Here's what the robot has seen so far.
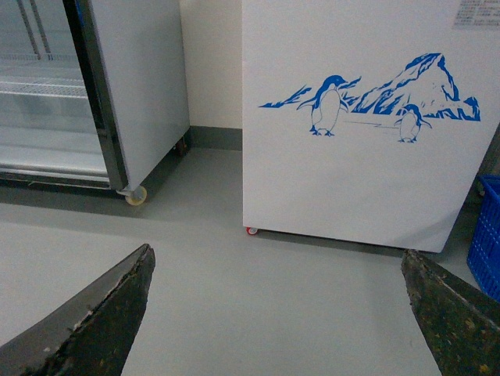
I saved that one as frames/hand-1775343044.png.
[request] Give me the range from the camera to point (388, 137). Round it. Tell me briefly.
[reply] By my estimate, point (388, 137) is 61 centimeters from the camera.
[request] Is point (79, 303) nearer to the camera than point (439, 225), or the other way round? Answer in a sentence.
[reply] Out of point (439, 225) and point (79, 303), closest to the camera is point (79, 303).
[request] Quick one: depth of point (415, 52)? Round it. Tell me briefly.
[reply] Point (415, 52) lies at roughly 53 centimeters from the camera.
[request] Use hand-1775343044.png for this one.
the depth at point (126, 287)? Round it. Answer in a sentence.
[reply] Seen from the camera, point (126, 287) lies at a depth of 8 centimeters.
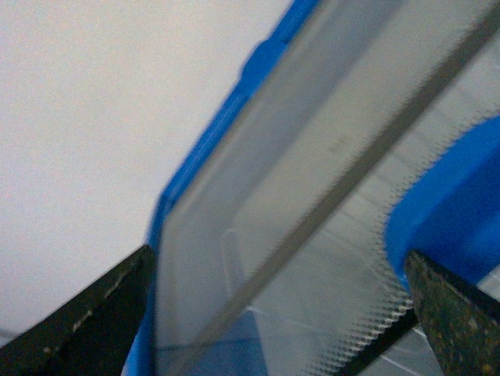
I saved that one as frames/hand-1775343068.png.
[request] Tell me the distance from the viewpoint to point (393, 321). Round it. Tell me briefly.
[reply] The photo places point (393, 321) at a depth of 11 centimeters.
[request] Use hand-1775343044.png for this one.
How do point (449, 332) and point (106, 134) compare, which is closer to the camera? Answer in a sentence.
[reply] Comparing point (449, 332) and point (106, 134), the smaller distance from the camera belongs to point (449, 332).
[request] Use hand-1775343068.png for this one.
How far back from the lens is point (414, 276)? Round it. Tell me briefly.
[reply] In camera coordinates, point (414, 276) has a depth of 9 centimeters.
